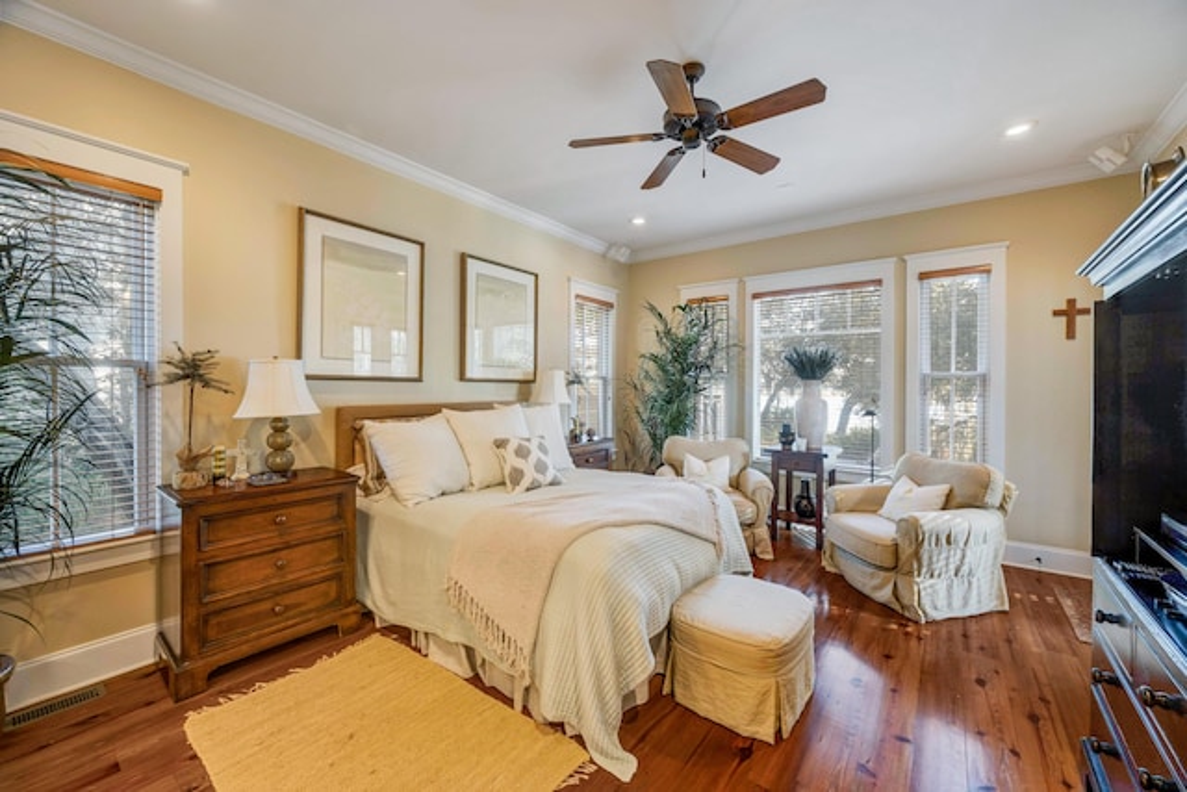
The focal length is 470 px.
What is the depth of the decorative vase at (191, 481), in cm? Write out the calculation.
Endpoints: (173, 480), (210, 480)
Physical size ~ 17.5 cm
Apparent size = 210 - 173 = 37 px
Depth = focal length * physical size / apparent size = 470 * 17.5 / 37 = 222.3 cm
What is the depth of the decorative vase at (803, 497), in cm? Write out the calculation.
Endpoints: (802, 479), (811, 520)
Physical size ~ 37.6 cm
Apparent size = sqrt((811 - 802)**2 + (520 - 479)**2) = 42 px
Depth = focal length * physical size / apparent size = 470 * 37.6 / 42 = 420.8 cm
